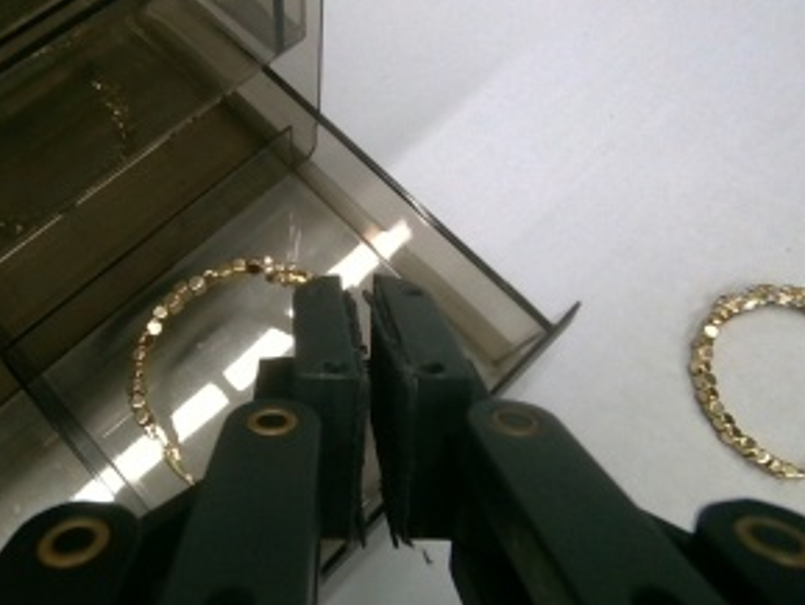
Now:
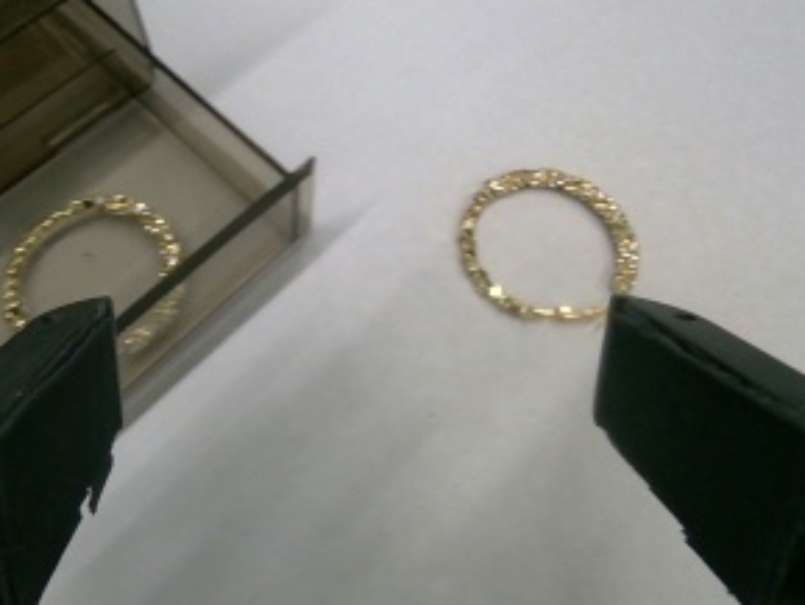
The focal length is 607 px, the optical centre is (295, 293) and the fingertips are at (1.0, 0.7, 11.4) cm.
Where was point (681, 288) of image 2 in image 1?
out of view
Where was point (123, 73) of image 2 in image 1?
[288, 151]
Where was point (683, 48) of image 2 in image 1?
out of view
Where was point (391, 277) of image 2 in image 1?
[616, 417]
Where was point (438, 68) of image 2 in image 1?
[642, 146]
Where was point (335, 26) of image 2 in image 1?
[514, 88]
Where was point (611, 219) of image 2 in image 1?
out of view
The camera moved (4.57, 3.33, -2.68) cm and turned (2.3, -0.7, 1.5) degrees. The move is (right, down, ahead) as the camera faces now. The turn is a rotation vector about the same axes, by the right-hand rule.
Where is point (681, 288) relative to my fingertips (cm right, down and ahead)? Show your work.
Match in image 1: out of view, so can't triangulate
Depth by eye ≈ 14.8 cm
Right of the camera = (x − centre x) × depth ÷ focal length = (681 − 295) × 14.8 ÷ 607 = 9.4 cm
Down from the camera = (y − centre y) × depth ÷ focal length = (288 − 293) × 14.8 ÷ 607 = -0.1 cm
From the fingertips = (right, down, depth) − fingertips = (9.4, -0.1, 14.8) − (1.0, 0.7, 11.4) = (8.4, -0.8, 3.4) cm
Would closing now pinch that exact spot? no
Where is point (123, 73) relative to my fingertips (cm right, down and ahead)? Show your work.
Match in image 1: (288, 151)
Lens distortion: small
Without the rotation = (288, 151) rotated by (-2.3, 0.7, -1.5) degrees = (292, 177)
Parallax in x = 292 − 123 = 169 px
Pixels from centre = 292 − 295 = -3 px
Depth = (focal length × move right − pixels from centre × move ahead) ÷ parallax = (607 × 4.57 − (-3) × (-2.68)) ÷ 169 = (2773.99 − 8.04) ÷ 169 = 2765.95 ÷ 169 = 16.4 cm
Right of the camera = (x − centre x) × depth ÷ focal length = (123 − 295) × 16.4 ÷ 607 = -4.6 cm
Down from the camera = (y − centre y) × depth ÷ focal length = (73 − 293) × 16.4 ÷ 607 = -5.9 cm
From the fingertips = (right, down, depth) − fingertips = (-4.6, -5.9, 16.4) − (1.0, 0.7, 11.4) = (-5.6, -6.6, 5.0) cm
Would closing now pinch that exact spot? no
